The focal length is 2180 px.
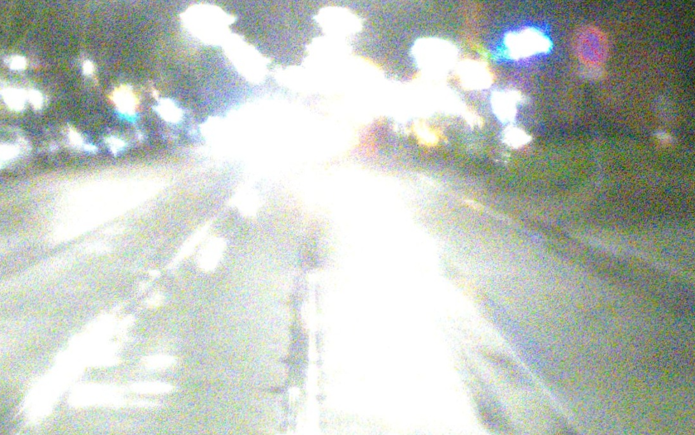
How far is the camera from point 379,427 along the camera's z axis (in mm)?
10821

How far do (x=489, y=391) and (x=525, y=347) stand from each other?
3.09 metres

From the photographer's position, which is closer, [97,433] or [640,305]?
[97,433]

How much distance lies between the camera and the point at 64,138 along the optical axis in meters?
72.2

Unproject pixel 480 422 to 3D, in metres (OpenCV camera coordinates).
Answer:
(0.67, 1.03, 11.09)

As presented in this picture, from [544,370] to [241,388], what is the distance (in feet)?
7.11

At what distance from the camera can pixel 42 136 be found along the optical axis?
62713 mm

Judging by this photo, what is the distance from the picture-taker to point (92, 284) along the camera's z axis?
755 inches

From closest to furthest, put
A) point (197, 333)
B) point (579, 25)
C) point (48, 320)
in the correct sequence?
point (197, 333) → point (48, 320) → point (579, 25)

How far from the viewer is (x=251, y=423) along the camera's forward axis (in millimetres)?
10698

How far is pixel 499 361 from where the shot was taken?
13.4m

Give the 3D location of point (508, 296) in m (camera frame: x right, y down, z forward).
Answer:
(1.40, 0.68, 19.00)

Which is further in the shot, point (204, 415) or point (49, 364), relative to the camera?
point (49, 364)

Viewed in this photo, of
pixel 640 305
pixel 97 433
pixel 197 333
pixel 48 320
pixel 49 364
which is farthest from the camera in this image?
pixel 640 305

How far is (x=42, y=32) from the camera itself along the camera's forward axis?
228ft

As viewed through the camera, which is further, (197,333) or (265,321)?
(265,321)

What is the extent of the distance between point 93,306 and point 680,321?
465 centimetres

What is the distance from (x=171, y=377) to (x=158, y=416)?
1.85 meters

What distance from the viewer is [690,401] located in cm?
1187

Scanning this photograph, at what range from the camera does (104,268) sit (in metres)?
21.3

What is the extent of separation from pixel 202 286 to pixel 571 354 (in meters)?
5.67

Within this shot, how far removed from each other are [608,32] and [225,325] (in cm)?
1936

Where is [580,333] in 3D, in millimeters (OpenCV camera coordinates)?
(1683, 833, 15852)
